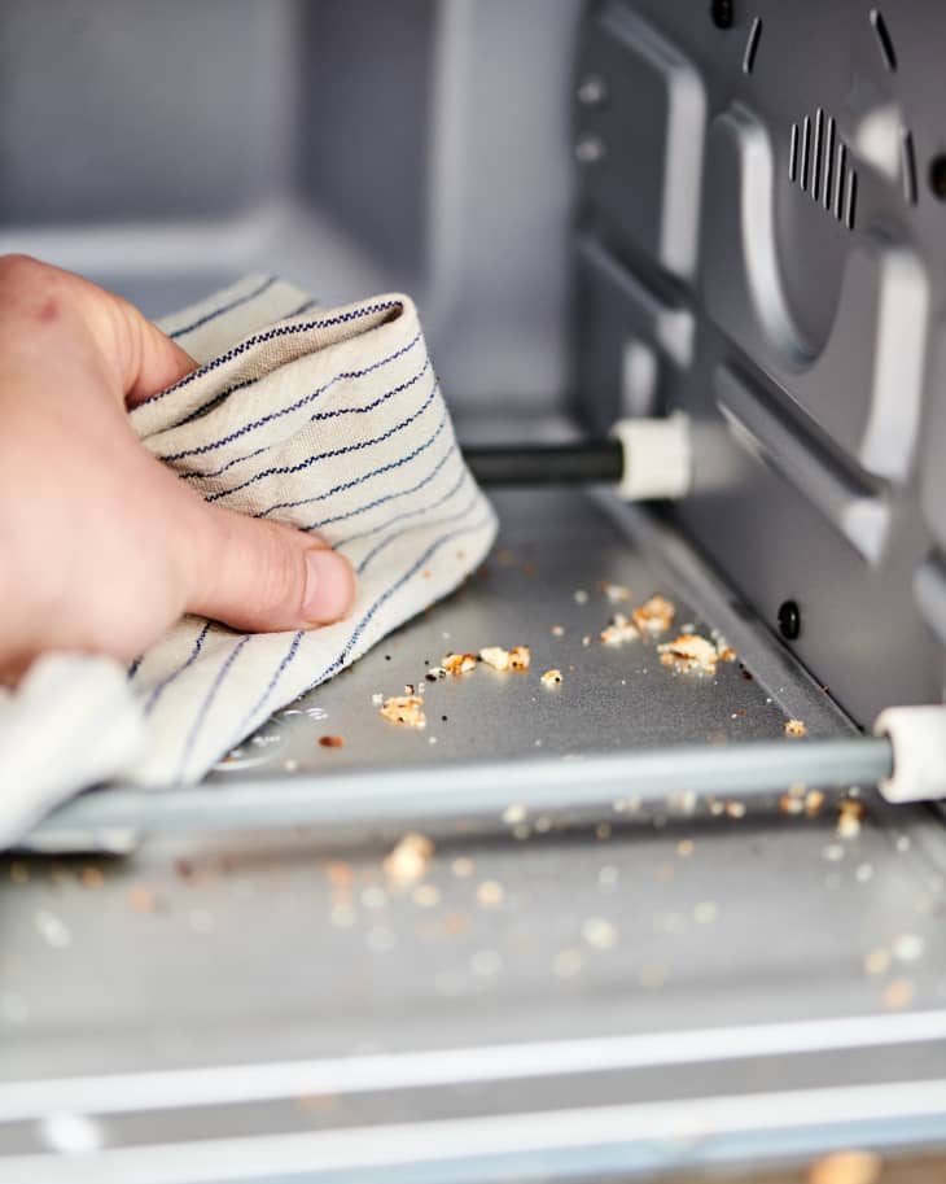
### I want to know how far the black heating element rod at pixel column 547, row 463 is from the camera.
about 97.6 cm

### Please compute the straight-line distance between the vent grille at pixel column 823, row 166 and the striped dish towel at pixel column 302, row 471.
about 20.6 cm

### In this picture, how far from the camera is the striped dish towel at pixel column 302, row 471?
about 86.6 cm

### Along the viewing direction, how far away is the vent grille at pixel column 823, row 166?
about 83.1 cm

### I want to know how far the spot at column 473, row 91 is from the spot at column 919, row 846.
about 43.4 cm

